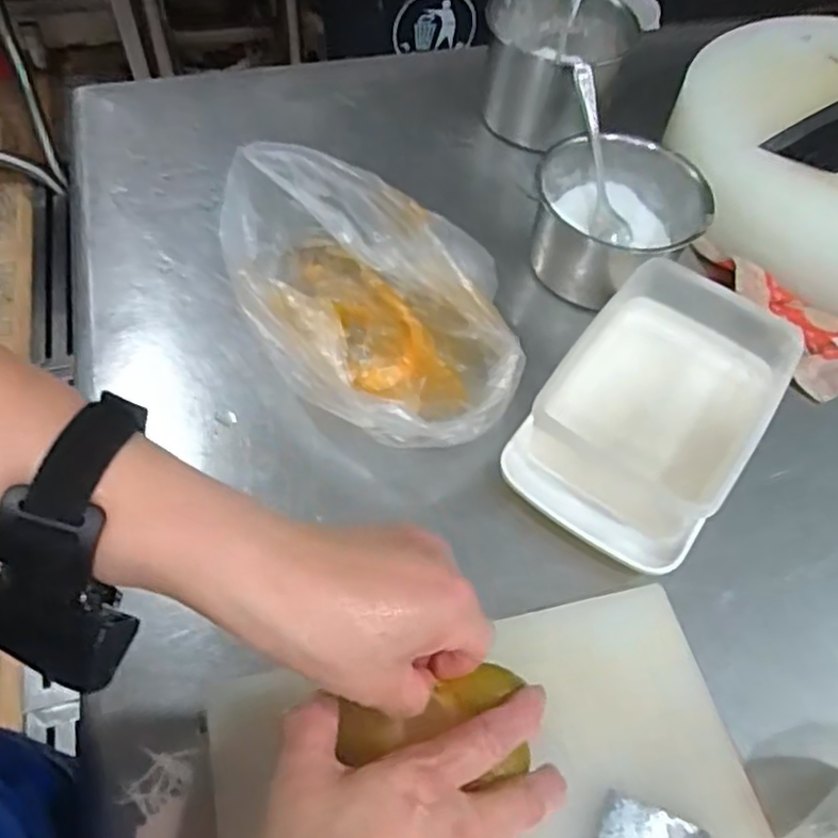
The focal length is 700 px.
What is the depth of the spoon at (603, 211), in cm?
57.9
